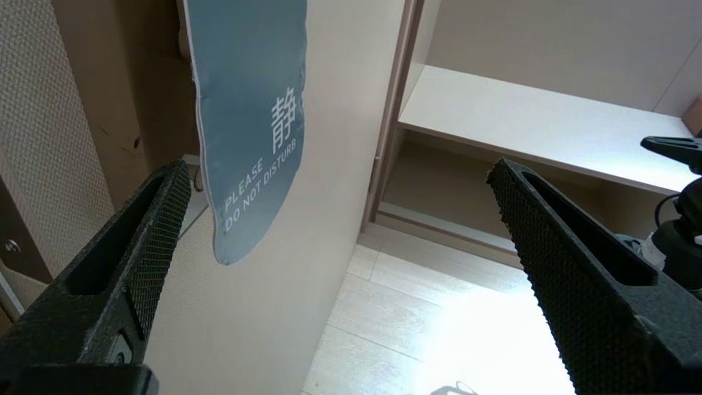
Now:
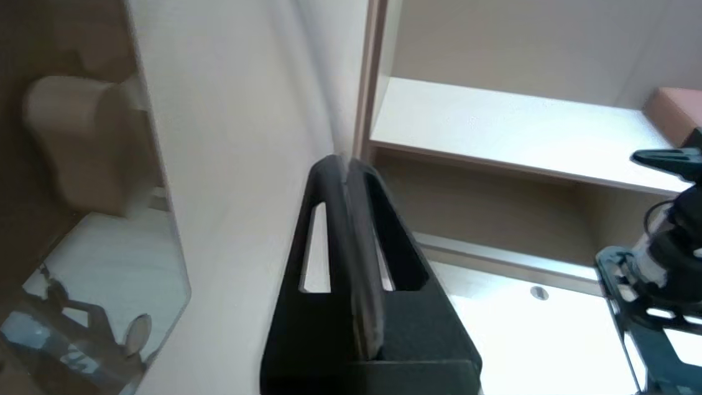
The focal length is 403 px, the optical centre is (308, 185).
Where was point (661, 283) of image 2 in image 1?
[661, 268]
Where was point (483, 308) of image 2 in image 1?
[493, 295]
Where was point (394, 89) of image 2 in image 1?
[427, 77]
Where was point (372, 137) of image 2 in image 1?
[401, 119]
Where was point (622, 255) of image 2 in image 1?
[629, 242]
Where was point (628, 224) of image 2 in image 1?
[649, 228]
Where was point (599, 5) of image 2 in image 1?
[643, 4]
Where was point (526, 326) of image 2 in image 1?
[534, 316]
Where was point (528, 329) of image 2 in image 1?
[536, 319]
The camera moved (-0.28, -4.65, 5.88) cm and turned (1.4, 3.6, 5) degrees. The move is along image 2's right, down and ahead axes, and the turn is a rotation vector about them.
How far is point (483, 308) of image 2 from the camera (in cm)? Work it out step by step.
Match in image 1: (493, 295)
Lens distortion: small
Without the rotation = (493, 295) rotated by (-1.4, -3.6, -5) degrees = (473, 287)
Disparity in y = 287 - 308 = -21 px
Pixels from centre = 287 - 185 = 102 px
Depth = (focal length · move down - pixels from centre · move ahead) / disparity = (403 · (-4.65) - 102 · 5.88) / (-21) = (-1873.95 - 599.76) / (-21) = -2473.71 / (-21) = 117.8 cm
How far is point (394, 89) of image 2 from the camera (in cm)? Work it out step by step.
Match in image 1: (427, 77)
Lens distortion: small
Without the rotation = (427, 77) rotated by (-1.4, -3.6, -5) degrees = (390, 80)
Disparity in y = 80 - 89 = -9 px, too small to triangulate
Estimated depth ≈ 144.9 cm
